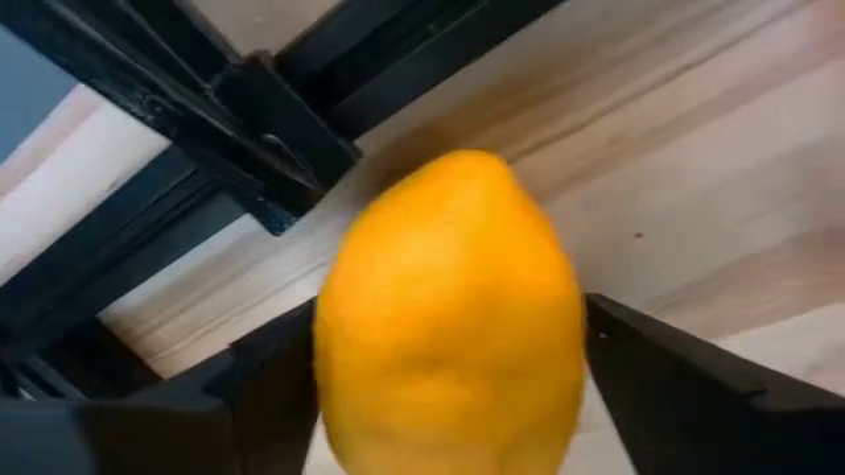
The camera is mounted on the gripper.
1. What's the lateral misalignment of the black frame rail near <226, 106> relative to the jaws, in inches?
Left 1.7 in
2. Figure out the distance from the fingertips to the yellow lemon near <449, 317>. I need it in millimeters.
44 mm
